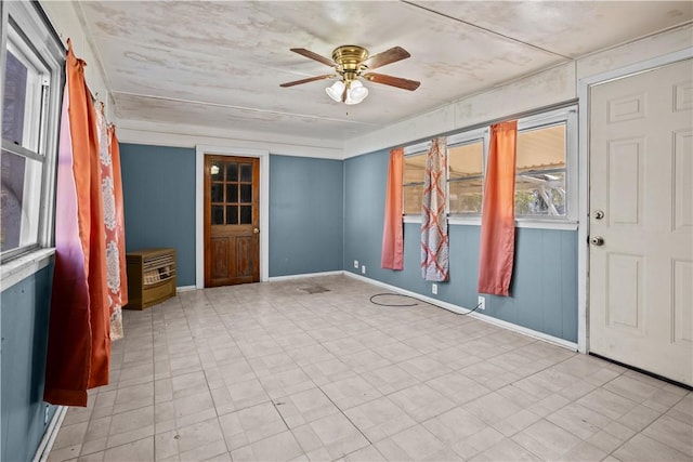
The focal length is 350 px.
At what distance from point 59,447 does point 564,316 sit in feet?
12.3

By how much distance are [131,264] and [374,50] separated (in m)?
3.71

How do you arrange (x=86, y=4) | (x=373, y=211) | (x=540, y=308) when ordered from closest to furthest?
(x=86, y=4), (x=540, y=308), (x=373, y=211)

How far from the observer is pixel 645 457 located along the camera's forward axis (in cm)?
175

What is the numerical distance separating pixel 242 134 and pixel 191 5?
11.6 ft

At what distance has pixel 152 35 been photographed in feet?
8.54

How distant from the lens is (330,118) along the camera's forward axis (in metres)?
4.93

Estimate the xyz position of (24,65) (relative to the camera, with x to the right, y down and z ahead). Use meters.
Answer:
(-1.58, -0.81, 1.71)

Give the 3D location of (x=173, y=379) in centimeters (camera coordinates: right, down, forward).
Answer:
(-127, 109, 257)

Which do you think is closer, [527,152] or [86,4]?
[86,4]

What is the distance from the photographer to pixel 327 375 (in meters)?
2.61

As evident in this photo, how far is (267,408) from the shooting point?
218 centimetres

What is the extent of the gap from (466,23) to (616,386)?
9.01 feet

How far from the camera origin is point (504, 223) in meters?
3.54

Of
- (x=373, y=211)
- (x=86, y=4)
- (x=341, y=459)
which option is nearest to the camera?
(x=341, y=459)

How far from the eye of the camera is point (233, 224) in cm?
576

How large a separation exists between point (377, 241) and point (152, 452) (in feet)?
14.2

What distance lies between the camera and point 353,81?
2.83m

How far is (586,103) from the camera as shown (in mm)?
2930

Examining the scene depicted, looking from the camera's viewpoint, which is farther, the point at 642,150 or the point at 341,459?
the point at 642,150

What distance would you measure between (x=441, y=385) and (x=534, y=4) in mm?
2570

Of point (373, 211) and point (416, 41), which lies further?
point (373, 211)

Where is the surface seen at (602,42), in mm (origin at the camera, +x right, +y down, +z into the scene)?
(1967, -1447, 2680)
